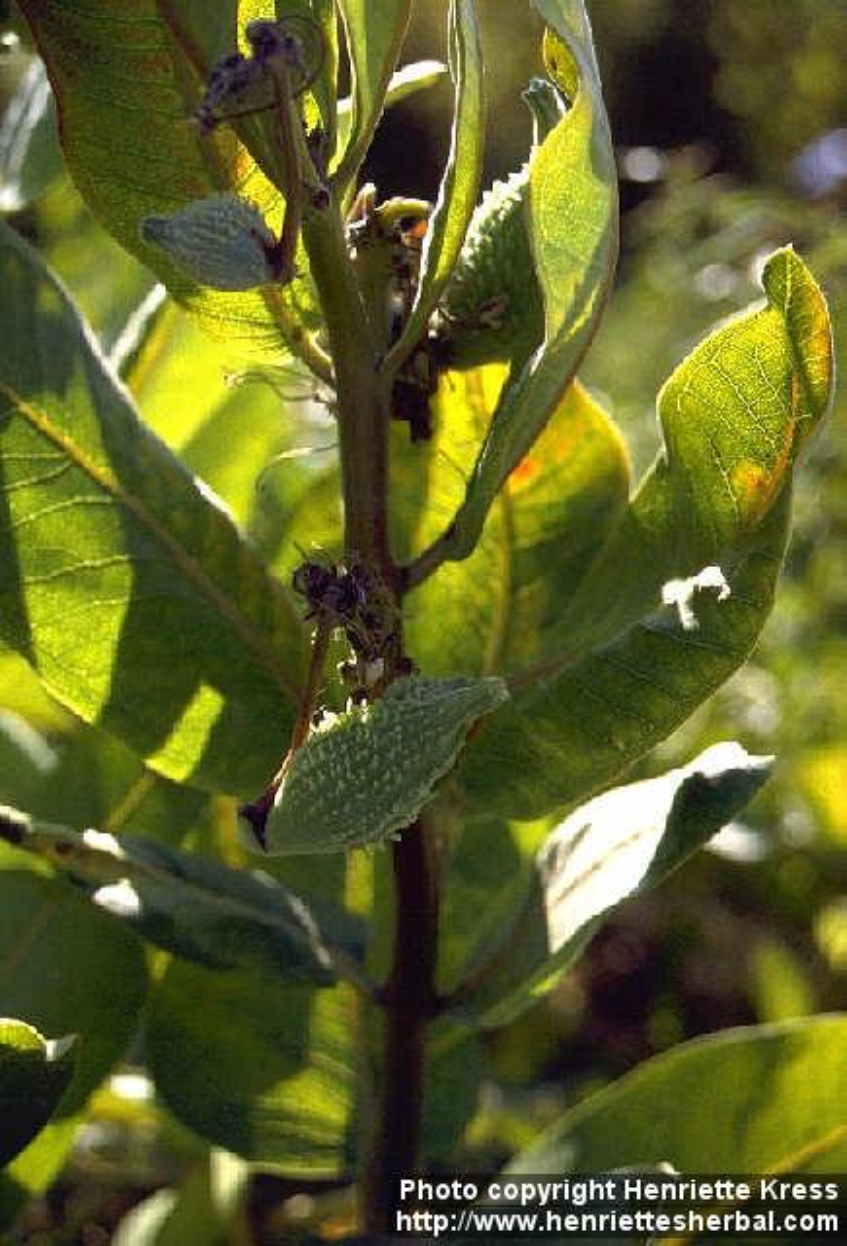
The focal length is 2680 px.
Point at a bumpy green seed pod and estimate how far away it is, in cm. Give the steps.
Pixel: (499, 265)
Edge pixels: (476, 366), (542, 78)
Span in pixels = sqrt((542 - 476)^2 + (366 - 78)^2) = 295 px
Real span ≈ 8.6 cm
Depth = focal length * real span / span in pixels = 2680 * 8.6 / 295 = 78.1 cm
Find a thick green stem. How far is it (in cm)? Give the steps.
Pixel: (413, 842)
Edge pixels: (335, 211), (382, 1231)
Span in pixels = sqrt((382 - 335)^2 + (1231 - 211)^2) = 1021 px
Real span ≈ 30.1 cm
Depth = focal length * real span / span in pixels = 2680 * 30.1 / 1021 = 79.0 cm
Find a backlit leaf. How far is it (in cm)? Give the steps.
Pixel: (670, 561)
Edge pixels: (530, 814), (818, 293)
Span in pixels = sqrt((818 - 530)^2 + (814 - 293)^2) = 595 px
Real span ≈ 16.9 cm
Depth = focal length * real span / span in pixels = 2680 * 16.9 / 595 = 76.1 cm
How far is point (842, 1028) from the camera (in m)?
0.856
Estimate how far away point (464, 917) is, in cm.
91.9
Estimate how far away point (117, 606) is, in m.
0.808
